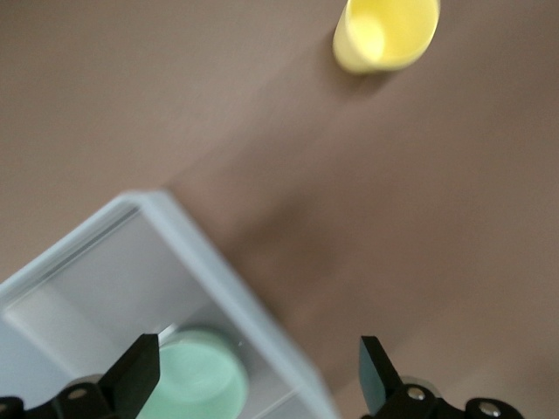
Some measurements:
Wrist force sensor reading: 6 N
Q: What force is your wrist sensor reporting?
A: My wrist force sensor reads 6 N.
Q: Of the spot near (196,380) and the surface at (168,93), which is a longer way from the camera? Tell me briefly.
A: The spot near (196,380).
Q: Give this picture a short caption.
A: Bin and cup beneath a robot gripper
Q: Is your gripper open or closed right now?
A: It's open
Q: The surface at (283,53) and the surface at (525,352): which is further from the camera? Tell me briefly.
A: The surface at (525,352), I'd say.
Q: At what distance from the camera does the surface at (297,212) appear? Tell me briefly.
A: Maybe 36.8 cm.
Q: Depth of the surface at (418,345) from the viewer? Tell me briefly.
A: Looks like 42.6 cm.
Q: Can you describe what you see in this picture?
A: Two black gripper fingers reach in from the bottom edge above a brown surface, with a pale bin holding a round mint-green object at the lower left and a yellow cup near the top.
